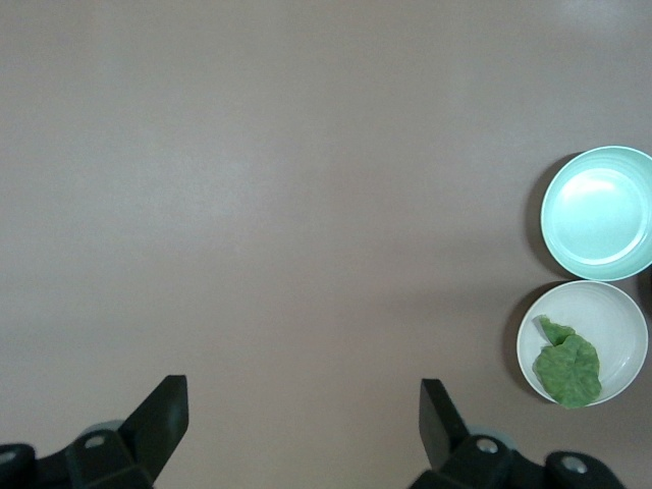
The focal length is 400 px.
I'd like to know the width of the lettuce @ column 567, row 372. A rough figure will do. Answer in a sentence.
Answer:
The true width of the lettuce @ column 567, row 372 is 10 cm.
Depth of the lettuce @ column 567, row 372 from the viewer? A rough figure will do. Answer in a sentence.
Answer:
The lettuce @ column 567, row 372 is at a depth of 61 cm.
